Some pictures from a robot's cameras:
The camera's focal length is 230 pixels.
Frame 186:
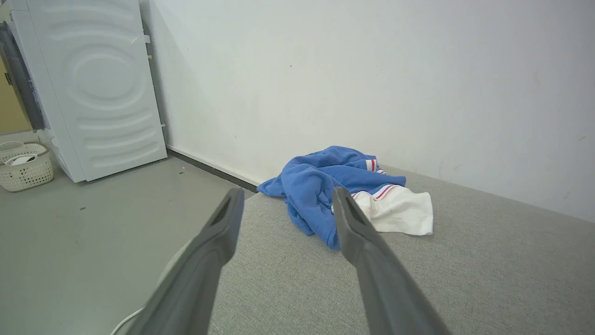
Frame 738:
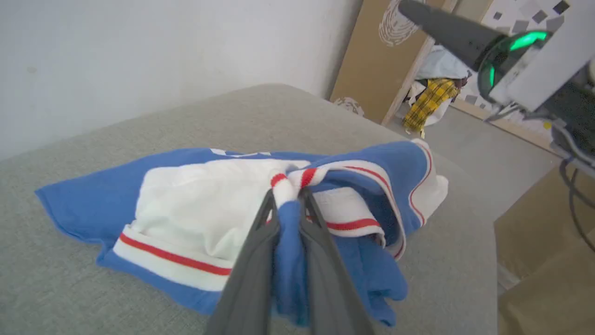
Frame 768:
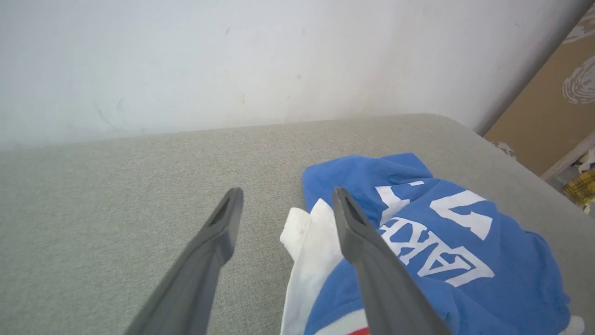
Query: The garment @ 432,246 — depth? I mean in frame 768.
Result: 18.8 centimetres
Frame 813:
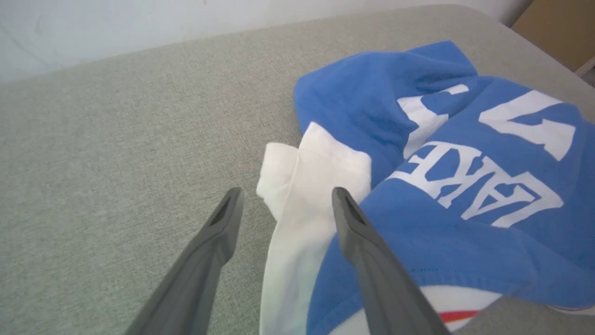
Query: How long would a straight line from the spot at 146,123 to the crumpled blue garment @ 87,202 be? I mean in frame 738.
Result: 18.2 centimetres
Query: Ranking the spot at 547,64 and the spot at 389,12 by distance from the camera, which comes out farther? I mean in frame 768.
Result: the spot at 547,64
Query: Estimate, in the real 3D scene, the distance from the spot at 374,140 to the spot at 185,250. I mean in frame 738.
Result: 31.7 centimetres
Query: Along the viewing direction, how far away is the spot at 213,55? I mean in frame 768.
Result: 41.2 centimetres
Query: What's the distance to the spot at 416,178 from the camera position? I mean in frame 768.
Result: 26.0 centimetres
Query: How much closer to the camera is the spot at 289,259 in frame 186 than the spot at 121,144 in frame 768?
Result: 4.4 centimetres
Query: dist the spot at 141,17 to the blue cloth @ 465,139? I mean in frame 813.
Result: 43.7 centimetres
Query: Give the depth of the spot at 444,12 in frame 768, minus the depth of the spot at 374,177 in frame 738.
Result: 37.7 centimetres
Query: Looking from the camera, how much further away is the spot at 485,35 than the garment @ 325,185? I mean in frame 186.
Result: 13.1 centimetres
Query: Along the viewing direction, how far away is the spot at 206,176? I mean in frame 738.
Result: 16.9 centimetres
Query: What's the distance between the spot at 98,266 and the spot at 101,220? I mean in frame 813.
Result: 2.8 centimetres
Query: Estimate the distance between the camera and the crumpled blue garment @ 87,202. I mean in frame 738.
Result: 15.0 centimetres
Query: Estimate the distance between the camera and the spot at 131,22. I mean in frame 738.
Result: 33.7 centimetres
